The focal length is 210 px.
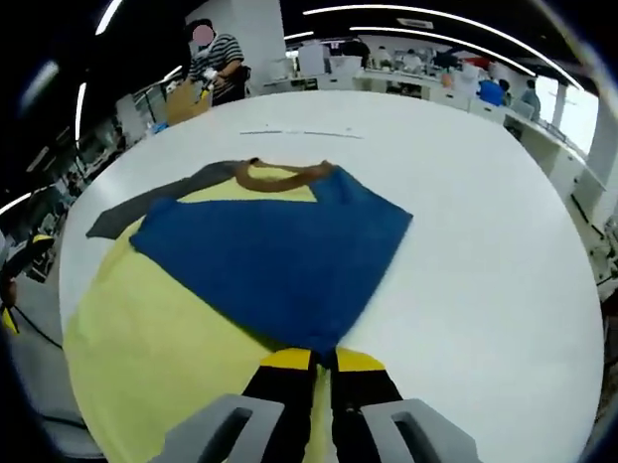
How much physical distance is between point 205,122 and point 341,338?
3.005ft

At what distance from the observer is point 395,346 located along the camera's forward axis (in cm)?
10.7

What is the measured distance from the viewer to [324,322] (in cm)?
11.6

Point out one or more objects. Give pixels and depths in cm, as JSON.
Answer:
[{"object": "broad white table", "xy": [467, 223], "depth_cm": 16.9}]

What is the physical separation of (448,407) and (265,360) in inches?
4.42

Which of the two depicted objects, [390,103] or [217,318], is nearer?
[217,318]

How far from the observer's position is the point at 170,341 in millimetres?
122

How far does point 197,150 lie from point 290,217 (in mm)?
398

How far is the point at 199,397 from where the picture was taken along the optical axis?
0.303 ft

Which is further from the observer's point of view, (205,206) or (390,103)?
(390,103)

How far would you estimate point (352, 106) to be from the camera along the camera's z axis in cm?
51.8

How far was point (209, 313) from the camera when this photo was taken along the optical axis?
0.454 ft

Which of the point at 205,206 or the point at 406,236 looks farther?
the point at 205,206

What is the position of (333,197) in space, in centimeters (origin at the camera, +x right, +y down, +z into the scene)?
(2.4, -3.4, 20.6)

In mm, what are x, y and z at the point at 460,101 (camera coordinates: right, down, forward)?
(1385, -1276, 1320)

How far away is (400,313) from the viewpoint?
0.12m

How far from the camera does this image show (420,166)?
25.0cm

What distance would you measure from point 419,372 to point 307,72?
259.3 cm
